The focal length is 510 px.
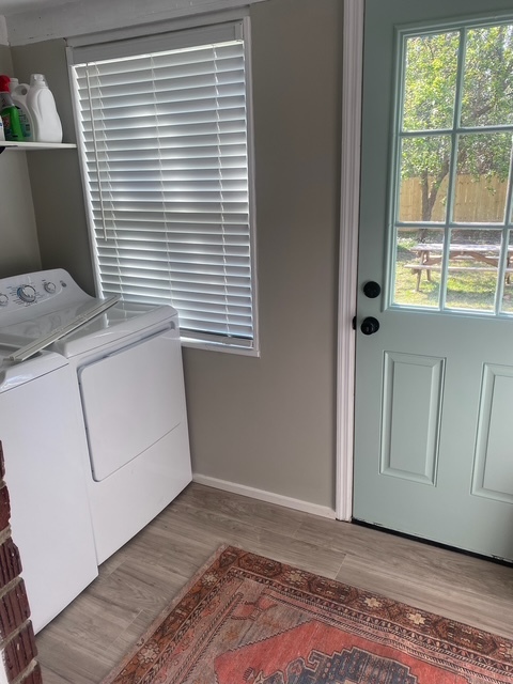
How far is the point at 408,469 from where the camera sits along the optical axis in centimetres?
215

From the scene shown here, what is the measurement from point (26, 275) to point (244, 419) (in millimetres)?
1200

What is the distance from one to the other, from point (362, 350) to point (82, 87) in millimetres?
1728

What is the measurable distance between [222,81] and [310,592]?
2.02m

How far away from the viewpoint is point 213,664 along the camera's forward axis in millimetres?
1685

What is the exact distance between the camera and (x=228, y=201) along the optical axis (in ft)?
7.22

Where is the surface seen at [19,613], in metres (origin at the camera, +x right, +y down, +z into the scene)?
(-0.40, 0.45, 0.86)

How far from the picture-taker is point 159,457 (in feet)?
7.82

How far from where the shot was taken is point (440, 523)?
2.14 meters

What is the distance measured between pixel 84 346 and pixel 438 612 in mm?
1608

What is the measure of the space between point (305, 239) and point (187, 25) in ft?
3.16

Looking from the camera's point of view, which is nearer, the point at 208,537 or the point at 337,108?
the point at 337,108

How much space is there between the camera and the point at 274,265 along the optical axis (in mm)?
2182

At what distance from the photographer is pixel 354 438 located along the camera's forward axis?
2229mm

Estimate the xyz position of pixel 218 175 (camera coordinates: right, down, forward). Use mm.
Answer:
(-162, -708, 2189)

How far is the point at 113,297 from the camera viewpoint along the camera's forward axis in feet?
8.01

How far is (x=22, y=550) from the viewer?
67.1 inches

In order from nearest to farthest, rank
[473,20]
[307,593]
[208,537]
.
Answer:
[473,20], [307,593], [208,537]

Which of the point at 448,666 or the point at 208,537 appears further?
the point at 208,537

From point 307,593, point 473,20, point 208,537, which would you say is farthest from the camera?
point 208,537

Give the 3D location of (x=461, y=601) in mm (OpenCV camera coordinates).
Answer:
(757, 959, 1901)

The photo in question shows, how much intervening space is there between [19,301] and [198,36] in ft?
4.33
